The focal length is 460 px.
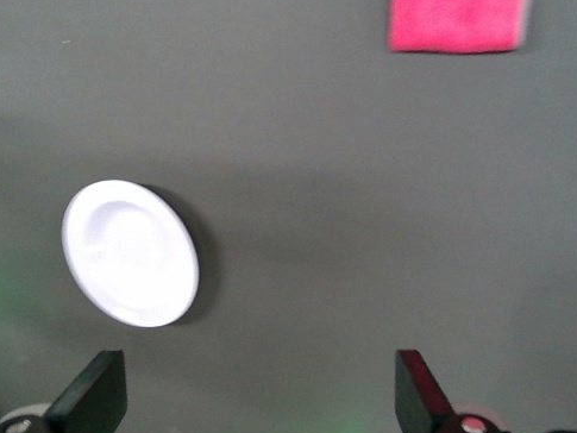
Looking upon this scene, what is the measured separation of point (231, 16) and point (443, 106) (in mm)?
254

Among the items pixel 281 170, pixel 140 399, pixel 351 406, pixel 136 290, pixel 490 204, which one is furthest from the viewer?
pixel 140 399

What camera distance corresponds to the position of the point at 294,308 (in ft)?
1.995

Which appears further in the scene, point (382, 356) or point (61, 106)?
point (61, 106)

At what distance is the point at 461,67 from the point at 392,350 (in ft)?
1.119

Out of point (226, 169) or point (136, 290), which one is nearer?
point (226, 169)

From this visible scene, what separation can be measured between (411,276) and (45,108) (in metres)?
0.549

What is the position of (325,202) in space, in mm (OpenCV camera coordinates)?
(43, -16, 546)

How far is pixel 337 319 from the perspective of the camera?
591 mm

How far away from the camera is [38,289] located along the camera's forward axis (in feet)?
2.546

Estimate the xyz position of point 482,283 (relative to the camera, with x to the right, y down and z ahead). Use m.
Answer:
(0.215, 0.074, 0.513)

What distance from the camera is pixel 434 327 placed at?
0.549 m

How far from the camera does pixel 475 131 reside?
46.5 cm

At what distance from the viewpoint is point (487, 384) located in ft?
1.801

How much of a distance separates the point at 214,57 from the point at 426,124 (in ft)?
0.833

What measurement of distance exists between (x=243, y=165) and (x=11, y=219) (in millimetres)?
442

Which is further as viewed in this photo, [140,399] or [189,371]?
[140,399]

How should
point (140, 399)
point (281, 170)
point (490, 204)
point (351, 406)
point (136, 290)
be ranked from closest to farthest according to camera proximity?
point (490, 204)
point (281, 170)
point (351, 406)
point (136, 290)
point (140, 399)

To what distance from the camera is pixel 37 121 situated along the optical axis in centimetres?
66.0

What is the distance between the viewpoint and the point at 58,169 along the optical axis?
0.674m

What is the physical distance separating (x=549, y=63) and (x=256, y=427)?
2.005 feet

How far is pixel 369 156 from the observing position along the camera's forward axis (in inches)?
20.10

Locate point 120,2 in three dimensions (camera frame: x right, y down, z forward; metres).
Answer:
(-0.207, -0.263, 0.554)
